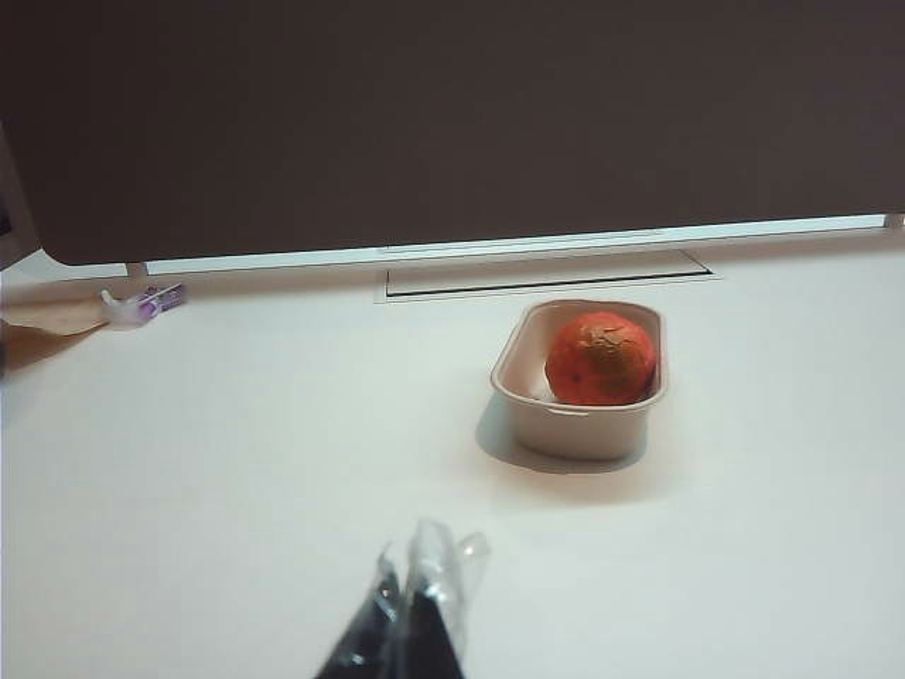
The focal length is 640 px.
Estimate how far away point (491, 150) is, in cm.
76.4
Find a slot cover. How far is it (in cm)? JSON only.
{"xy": [545, 273], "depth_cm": 75.8}
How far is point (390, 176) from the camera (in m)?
0.767
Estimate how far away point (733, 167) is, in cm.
80.4
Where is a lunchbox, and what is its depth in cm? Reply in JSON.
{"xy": [580, 422], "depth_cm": 38.4}
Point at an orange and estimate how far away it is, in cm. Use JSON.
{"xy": [601, 358], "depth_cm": 42.0}
